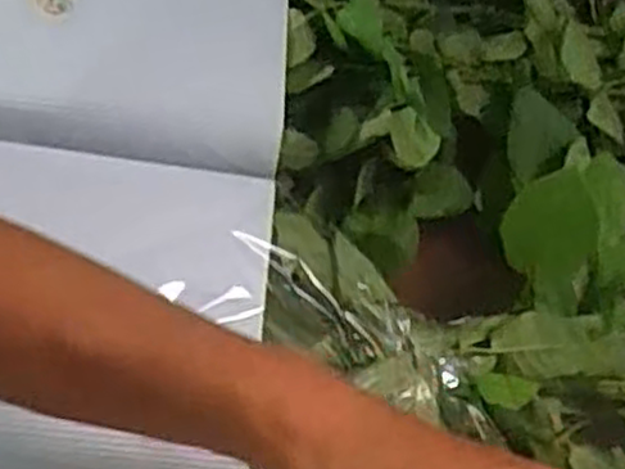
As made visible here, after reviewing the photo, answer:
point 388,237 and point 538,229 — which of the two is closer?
point 538,229

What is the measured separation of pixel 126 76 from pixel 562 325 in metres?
0.314

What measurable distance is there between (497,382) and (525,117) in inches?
7.10

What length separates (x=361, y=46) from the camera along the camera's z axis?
61.1 centimetres

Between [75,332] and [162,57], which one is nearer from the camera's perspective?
[75,332]

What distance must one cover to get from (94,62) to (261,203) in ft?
0.503

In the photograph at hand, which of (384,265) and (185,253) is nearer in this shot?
(185,253)

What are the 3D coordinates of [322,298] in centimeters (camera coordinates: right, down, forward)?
(0.6, 3.8, 54.4)

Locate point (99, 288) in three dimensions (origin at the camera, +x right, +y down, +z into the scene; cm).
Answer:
(-8.0, 2.0, 34.8)

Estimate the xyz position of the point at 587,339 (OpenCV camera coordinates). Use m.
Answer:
(0.158, 0.061, 0.546)

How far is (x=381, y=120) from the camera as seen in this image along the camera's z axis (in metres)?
0.627

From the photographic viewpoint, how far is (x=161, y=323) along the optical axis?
345 millimetres

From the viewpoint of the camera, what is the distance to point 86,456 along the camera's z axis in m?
0.471

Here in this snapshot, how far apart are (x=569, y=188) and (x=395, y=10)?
0.222m

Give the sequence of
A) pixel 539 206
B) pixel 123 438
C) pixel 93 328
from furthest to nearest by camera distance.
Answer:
pixel 539 206 → pixel 123 438 → pixel 93 328

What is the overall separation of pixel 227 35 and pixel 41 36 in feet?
0.393

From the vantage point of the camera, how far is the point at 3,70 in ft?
1.929

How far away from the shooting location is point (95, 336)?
34.0 cm

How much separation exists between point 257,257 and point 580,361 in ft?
0.643

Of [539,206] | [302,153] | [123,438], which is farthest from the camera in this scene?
[302,153]

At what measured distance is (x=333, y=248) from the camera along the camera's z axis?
56.7 centimetres

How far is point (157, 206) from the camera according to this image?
1.811 ft

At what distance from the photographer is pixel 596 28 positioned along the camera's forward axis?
69.5cm
